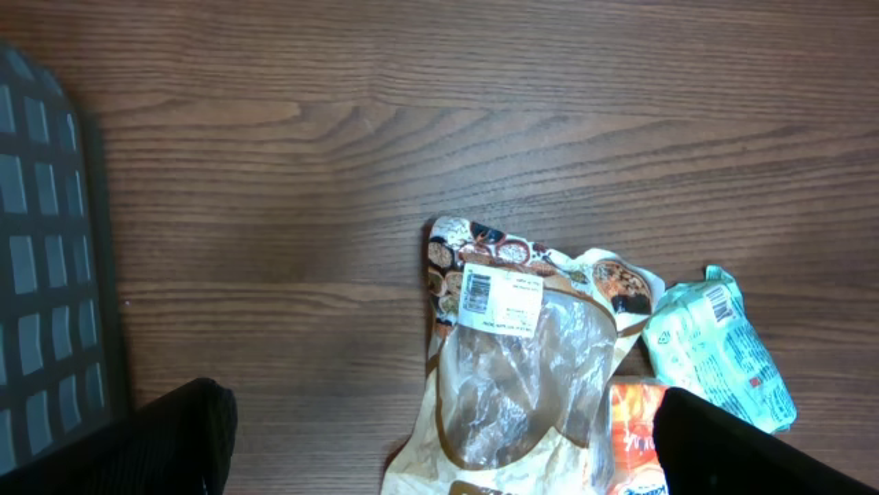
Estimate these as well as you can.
Question: Find the distance between the white barcode label at pixel (501, 293) and the camera. I need it in inches. Round it.
Answer: 11 inches

Question: Which side would I find the snack bag at pixel (709, 355) on relative to my fingers, left or right?
Answer: Right

Question: How far is the snack bag at pixel (709, 355) in front of your fingers, counting only the direction they point in inches? Round it.
Answer: 7 inches

